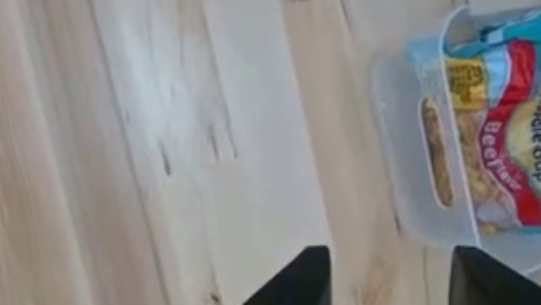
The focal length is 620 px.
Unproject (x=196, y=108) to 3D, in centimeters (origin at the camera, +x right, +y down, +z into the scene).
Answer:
(-3.7, -2.3, 33.4)

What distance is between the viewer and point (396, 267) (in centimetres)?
37.8

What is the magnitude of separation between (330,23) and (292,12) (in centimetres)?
2.5

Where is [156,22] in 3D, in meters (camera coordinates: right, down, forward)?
(-0.057, -0.066, 0.326)

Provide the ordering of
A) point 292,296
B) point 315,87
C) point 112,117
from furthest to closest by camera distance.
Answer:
point 315,87, point 112,117, point 292,296

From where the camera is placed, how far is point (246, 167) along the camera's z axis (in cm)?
34.3

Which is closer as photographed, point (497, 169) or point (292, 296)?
point (292, 296)

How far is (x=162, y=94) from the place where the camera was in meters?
0.327

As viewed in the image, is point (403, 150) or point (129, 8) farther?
point (403, 150)

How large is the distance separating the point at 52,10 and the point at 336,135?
0.533ft

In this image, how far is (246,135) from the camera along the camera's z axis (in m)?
0.344

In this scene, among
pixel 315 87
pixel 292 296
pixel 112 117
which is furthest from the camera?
pixel 315 87

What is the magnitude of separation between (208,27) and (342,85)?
0.085 meters

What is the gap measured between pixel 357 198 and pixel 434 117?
0.070m

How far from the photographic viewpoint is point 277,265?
1.145ft

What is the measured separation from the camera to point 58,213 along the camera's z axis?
30.7 cm

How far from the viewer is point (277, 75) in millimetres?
352

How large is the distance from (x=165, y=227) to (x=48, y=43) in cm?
10.5

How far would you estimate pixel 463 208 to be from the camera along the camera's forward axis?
0.305 metres

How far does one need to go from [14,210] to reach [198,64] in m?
0.113

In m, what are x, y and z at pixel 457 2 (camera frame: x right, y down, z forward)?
(0.123, -0.098, 0.401)

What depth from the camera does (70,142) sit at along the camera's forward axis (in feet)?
1.015

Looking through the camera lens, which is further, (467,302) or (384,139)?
(384,139)
